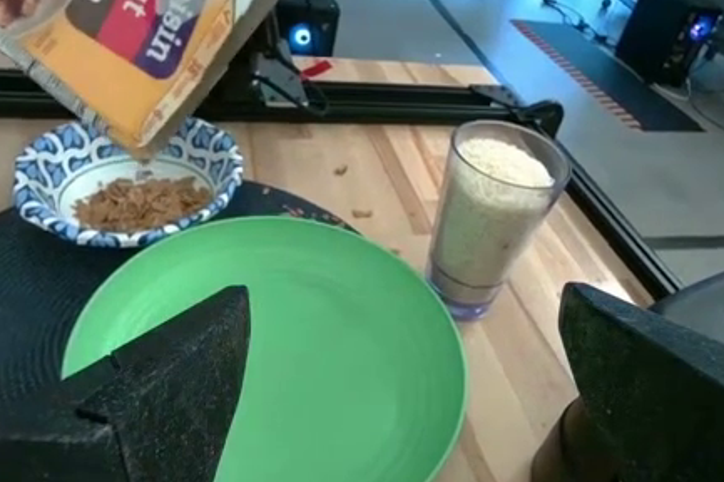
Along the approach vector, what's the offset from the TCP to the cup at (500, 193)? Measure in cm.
About 25 centimeters.
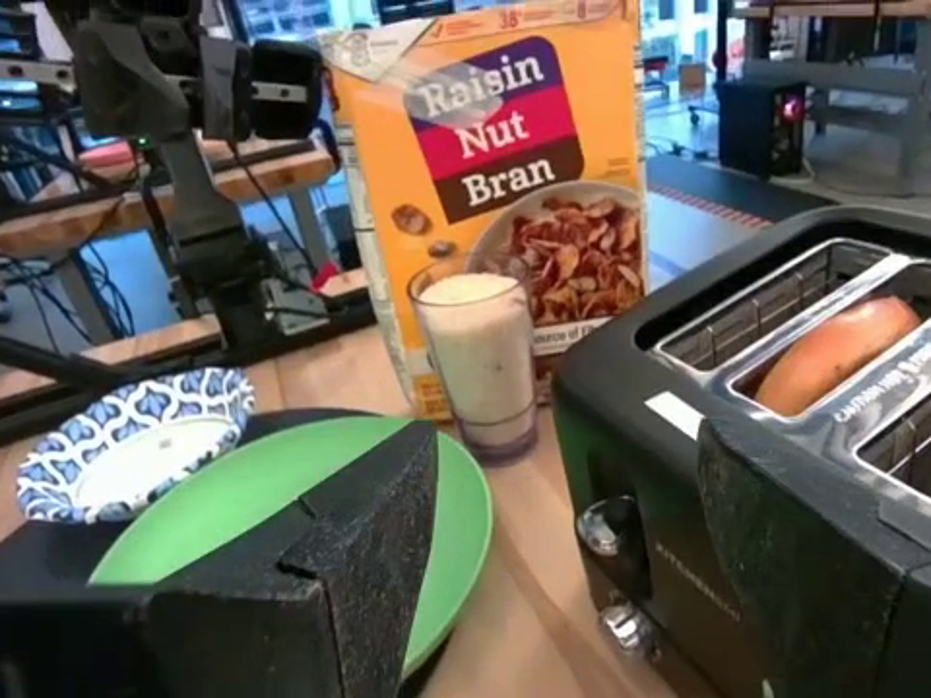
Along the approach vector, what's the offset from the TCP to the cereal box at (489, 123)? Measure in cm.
About 38 centimeters.
